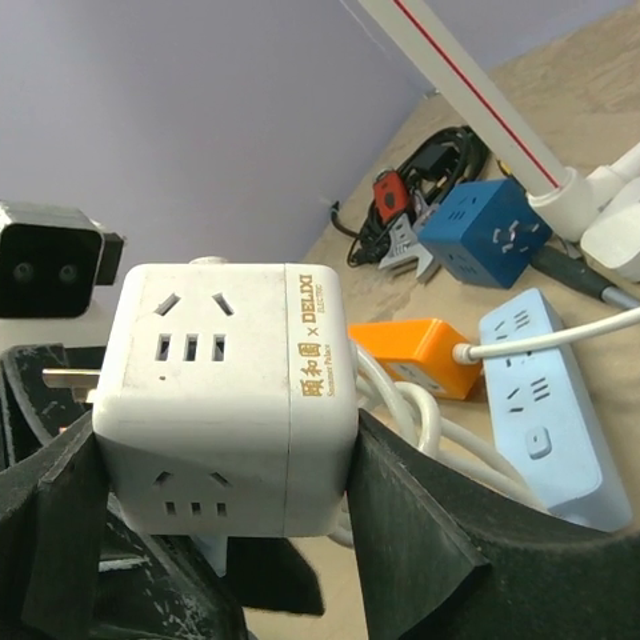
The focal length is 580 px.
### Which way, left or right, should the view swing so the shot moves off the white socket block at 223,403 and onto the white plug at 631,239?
Right.

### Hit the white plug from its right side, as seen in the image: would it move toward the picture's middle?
Yes.

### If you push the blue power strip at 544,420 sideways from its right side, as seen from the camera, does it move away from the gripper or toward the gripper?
Toward the gripper.

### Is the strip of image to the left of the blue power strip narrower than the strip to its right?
No.

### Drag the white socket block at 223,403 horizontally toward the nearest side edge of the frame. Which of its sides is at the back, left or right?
Right.

